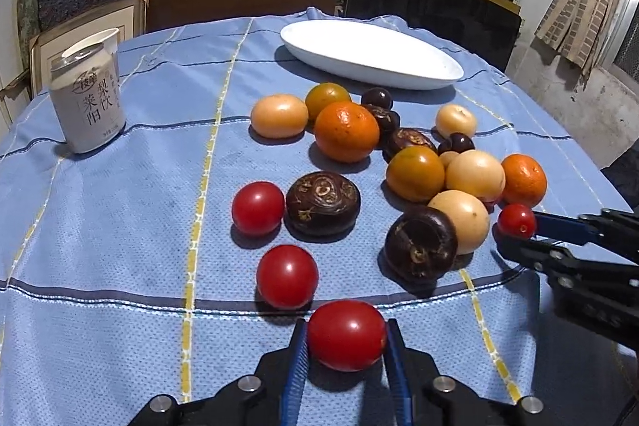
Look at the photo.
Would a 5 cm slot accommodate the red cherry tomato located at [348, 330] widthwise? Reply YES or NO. YES
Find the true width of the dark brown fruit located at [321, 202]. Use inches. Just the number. 1.6
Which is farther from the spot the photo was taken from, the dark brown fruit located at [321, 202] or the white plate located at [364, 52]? white plate
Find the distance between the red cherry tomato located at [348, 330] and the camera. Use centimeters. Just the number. 10.6
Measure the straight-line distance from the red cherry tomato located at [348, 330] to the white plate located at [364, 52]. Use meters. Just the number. 0.426
